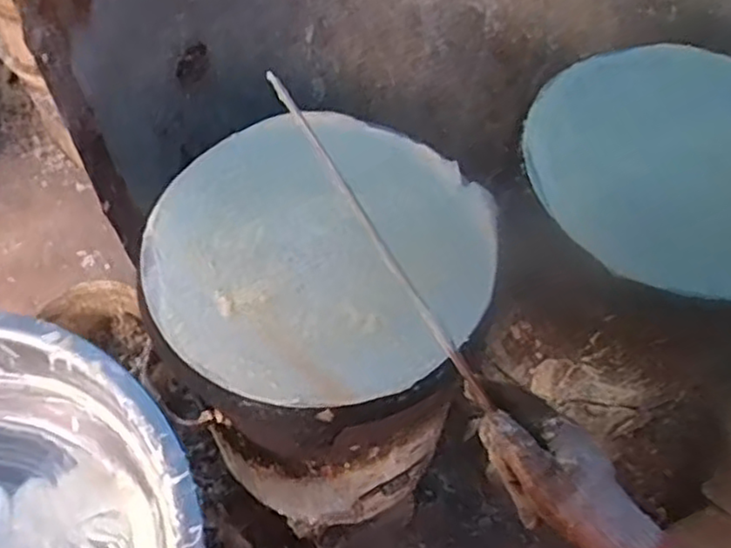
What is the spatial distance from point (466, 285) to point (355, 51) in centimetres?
82.4

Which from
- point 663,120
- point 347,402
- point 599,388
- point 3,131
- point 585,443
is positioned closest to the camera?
point 585,443

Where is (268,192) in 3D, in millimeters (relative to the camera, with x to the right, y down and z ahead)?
(-110, -92, 788)

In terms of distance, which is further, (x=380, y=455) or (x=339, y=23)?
(x=339, y=23)

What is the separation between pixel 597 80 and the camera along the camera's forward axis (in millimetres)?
852

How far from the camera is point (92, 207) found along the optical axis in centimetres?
170.8

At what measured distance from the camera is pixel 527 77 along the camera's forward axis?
1.373 m

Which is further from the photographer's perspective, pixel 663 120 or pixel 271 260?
pixel 663 120

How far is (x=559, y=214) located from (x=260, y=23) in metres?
0.853

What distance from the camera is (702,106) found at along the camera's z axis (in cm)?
80.3

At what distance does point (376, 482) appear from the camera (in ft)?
2.986

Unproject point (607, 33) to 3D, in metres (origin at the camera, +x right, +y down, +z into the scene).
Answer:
(0.408, -0.405, 1.174)

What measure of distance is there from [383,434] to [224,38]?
96.1 centimetres

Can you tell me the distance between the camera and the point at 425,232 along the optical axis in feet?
2.437

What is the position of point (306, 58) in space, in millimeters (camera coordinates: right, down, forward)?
(-119, -431, 1395)

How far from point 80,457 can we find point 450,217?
55.9 centimetres

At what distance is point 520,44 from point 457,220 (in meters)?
0.717

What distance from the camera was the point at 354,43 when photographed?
1.371m

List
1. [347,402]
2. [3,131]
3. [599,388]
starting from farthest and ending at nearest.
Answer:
1. [3,131]
2. [599,388]
3. [347,402]

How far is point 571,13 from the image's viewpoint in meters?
1.205

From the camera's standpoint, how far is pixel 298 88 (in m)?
1.439

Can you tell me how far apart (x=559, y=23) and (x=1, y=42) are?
114.2cm

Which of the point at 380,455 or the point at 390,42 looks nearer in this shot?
the point at 380,455
